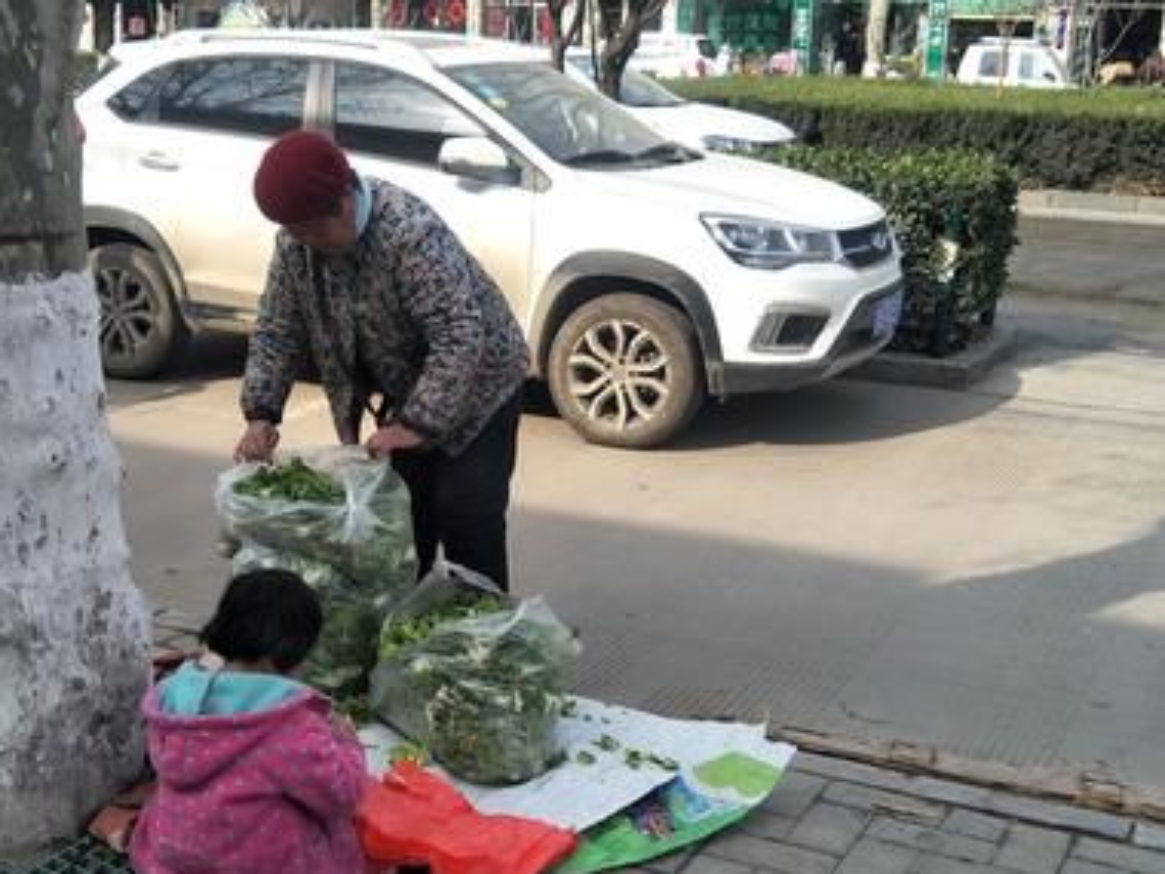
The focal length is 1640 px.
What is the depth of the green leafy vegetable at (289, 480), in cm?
433.6
